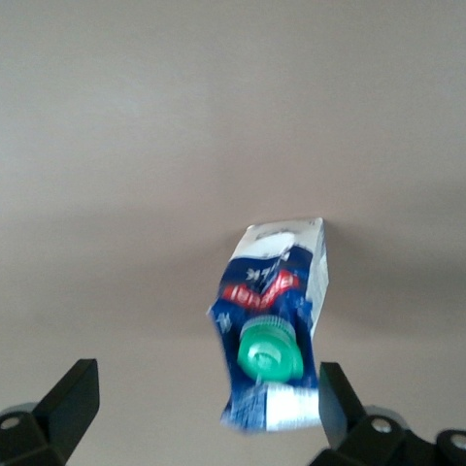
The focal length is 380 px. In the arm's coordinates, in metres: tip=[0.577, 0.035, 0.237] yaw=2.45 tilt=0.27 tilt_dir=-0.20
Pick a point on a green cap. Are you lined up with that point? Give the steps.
Green cap: at (268, 356)
Spot straight below the gripper: (236, 323)
Gap right in the image ≈ 0.019 m
Gap up in the image ≈ -0.010 m
Image right, in the arm's axes = (cos(yaw), sin(yaw)) = (cos(2.45), sin(2.45)) = (-0.770, 0.638)
Image up, in the arm's axes = (-sin(yaw), cos(yaw)) = (-0.638, -0.770)
Move = gap right × image right + gap up × image up = 0.019 × (-0.770, 0.638) + (-0.010) × (-0.638, -0.770) = (-0.008, 0.020) m
Goal = tip + move = (0.577, 0.035) + (-0.008, 0.020) = (0.569, 0.055) m
Length of the move = √((-0.008)² + 0.020²) = 0.022 m
Lined up (within 0.02 m)? 0.022 ≥ 0.02, so no
